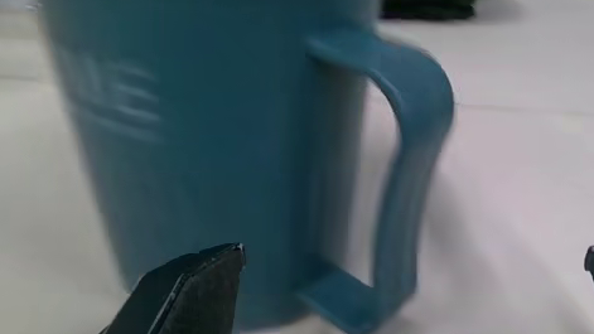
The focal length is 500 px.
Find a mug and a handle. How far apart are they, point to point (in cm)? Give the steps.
Mug: at (269, 97), depth: about 10.6 cm
Handle: at (413, 100), depth: about 10.4 cm
Difference in the image plane: about 3.0 cm
Depth difference = 10.6 - 10.4 = 0.2 cm
Straight-line distance = sqrt(difference in the image plane^2 + depth difference^2) = sqrt(3.0^2 + 0.2^2) = 3.0 cm
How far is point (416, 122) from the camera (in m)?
0.106
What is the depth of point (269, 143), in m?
0.112
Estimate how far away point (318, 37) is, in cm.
10.3
